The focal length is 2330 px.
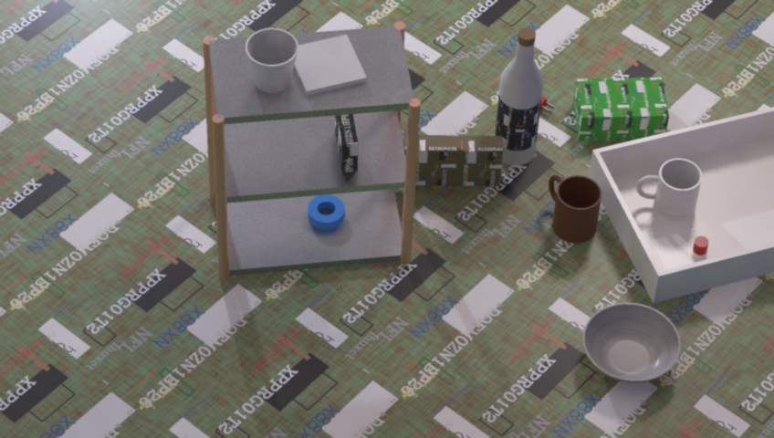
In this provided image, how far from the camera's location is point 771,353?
12.962ft

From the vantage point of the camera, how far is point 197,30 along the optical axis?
4401 millimetres

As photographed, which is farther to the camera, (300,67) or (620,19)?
(620,19)

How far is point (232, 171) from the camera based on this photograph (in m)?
3.899

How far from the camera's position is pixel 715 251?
408.8 cm

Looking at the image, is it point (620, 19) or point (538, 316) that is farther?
point (620, 19)

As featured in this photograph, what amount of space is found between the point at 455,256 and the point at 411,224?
13.7 centimetres

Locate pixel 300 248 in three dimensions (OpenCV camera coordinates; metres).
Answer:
(-0.150, 0.052, 4.047)

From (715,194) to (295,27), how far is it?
2.823 feet

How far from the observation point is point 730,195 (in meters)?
4.172

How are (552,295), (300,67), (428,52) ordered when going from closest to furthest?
(300,67), (552,295), (428,52)

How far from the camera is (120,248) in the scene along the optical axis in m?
4.055

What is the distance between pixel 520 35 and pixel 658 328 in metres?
0.555

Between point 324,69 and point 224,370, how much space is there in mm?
537

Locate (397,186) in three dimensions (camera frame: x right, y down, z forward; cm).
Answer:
(1.8, -5.4, 390.2)

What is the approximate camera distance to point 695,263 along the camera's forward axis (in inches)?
156.53

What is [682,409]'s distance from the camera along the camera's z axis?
3.871 m
